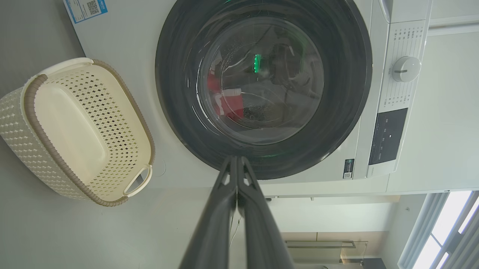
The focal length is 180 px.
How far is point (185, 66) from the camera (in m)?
0.410
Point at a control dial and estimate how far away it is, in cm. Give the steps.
Location: (406, 68)
Edge pixels: (405, 81), (408, 56)
Apparent size = √((408 - 405)² + (81 - 56)²) = 25 px
Actual size ≈ 5.4 cm
Distance = focal length · actual size / apparent size = 180 · 5.4 / 25 = 38.9 cm
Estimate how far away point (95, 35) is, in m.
0.401
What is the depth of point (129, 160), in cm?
49.9
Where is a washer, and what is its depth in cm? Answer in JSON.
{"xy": [271, 81], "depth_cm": 46.1}
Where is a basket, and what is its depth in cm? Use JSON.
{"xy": [75, 133], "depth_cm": 44.0}
